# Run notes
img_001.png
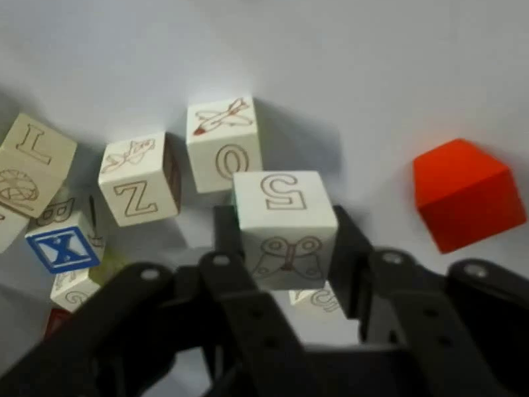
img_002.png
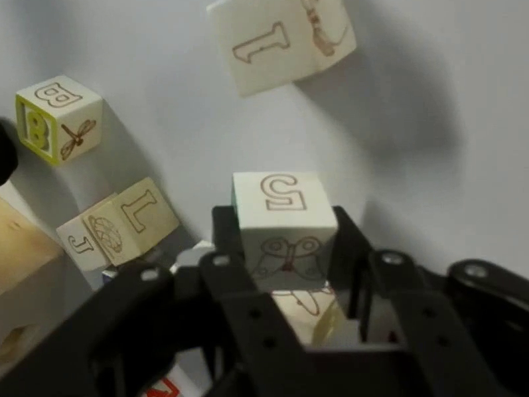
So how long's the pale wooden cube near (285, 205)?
Around 0.041 m long.

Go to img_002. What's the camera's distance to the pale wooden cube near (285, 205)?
0.158 m, roughly.

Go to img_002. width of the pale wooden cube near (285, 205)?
My estimate is 0.029 m.

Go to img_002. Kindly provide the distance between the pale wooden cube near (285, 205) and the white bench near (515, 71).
roughly 0.074 m

